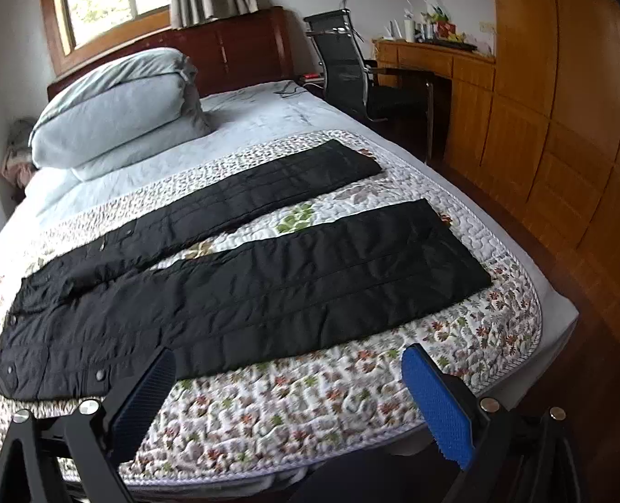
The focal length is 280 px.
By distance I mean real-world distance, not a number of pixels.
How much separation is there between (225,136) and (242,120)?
163 mm

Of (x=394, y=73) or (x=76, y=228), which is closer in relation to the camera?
(x=76, y=228)

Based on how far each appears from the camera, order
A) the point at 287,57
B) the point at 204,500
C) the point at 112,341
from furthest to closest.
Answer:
the point at 287,57 > the point at 112,341 > the point at 204,500

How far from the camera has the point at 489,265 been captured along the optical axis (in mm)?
377

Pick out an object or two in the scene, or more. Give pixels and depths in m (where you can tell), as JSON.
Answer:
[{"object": "floral quilted bedspread", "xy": [288, 412], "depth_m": 0.266}, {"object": "wood-framed window", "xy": [114, 1]}, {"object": "wooden desk", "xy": [431, 60], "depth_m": 1.412}, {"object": "dark wooden headboard", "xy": [238, 50], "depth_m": 1.546}, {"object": "black mesh office chair", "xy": [344, 64]}, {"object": "pale blue sheet", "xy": [261, 115], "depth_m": 1.078}]

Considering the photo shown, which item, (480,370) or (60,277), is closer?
(480,370)

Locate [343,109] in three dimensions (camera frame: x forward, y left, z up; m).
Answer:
(1.401, -0.195, 0.782)

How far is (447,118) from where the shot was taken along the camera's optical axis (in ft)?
5.00

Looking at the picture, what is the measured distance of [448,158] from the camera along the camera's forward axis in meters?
1.65

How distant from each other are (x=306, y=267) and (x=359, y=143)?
0.51 m

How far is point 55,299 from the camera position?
0.40 m

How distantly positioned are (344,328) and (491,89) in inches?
61.96

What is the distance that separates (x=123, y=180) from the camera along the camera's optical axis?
839 millimetres

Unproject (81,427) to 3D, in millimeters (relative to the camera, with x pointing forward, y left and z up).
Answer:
(47, 64, -50)

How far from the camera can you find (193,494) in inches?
8.76

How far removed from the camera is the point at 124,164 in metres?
0.91

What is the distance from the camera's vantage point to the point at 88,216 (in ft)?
2.26

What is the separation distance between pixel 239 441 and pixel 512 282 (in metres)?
0.43
